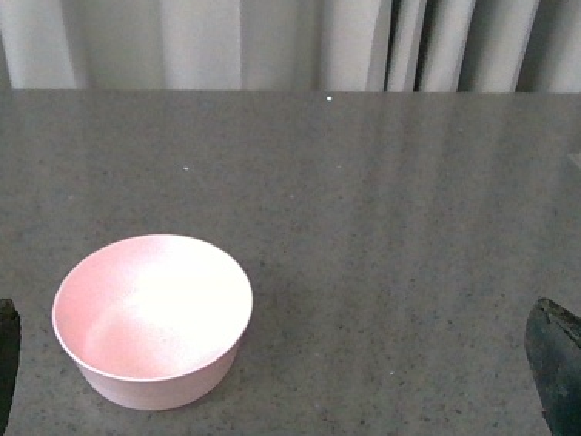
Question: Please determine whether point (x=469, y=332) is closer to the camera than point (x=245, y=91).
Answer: yep

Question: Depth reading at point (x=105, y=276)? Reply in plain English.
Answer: Around 41 centimetres.

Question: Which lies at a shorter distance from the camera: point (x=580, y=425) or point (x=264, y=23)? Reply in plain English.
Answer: Looks like point (x=580, y=425).

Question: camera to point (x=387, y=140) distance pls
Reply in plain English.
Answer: Roughly 64 centimetres.

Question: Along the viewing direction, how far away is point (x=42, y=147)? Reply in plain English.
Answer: 59 centimetres, roughly.

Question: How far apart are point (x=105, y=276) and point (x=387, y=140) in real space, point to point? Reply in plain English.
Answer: About 34 centimetres.

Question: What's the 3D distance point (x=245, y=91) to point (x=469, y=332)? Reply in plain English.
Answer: Estimated: 41 centimetres.

